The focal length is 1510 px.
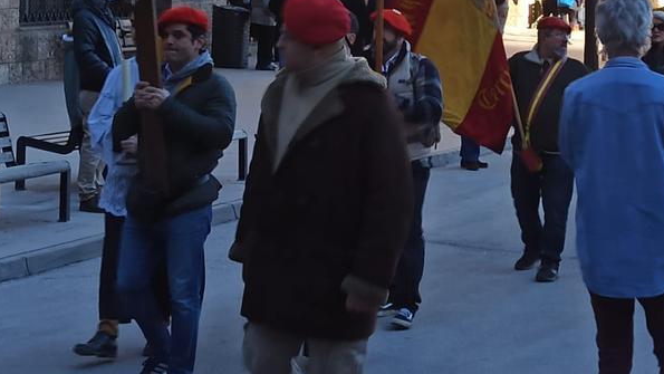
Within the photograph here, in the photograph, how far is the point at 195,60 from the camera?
629 cm

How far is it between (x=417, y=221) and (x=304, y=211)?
3.31 meters

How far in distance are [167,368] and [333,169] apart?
215cm

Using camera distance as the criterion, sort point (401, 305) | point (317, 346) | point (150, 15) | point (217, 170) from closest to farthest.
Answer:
point (317, 346) < point (150, 15) < point (401, 305) < point (217, 170)

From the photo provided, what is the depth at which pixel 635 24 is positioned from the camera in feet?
16.8

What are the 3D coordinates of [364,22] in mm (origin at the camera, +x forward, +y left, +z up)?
(19963, -424, 2165)

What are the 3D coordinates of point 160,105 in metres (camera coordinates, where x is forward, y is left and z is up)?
(5.80, 0.65, 0.31)

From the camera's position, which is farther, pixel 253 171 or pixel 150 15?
pixel 150 15

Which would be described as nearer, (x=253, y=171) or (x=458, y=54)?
(x=253, y=171)

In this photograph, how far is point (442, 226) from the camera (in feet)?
36.9

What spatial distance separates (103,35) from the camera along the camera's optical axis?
35.2ft

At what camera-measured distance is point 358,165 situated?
4607 mm

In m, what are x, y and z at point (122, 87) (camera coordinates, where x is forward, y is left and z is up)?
(6.73, 0.92, 0.44)

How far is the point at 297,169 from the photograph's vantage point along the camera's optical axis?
463 centimetres

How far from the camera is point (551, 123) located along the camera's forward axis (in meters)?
8.93

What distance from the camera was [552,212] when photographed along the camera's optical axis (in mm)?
9043

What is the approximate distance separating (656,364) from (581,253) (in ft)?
6.57

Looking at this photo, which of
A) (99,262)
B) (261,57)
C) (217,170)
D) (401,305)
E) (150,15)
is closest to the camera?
(150,15)

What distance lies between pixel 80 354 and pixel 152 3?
7.17 feet

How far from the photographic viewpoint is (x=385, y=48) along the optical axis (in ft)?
25.7

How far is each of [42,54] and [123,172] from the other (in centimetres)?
1554

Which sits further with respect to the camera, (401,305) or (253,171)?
(401,305)

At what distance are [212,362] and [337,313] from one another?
8.85 ft
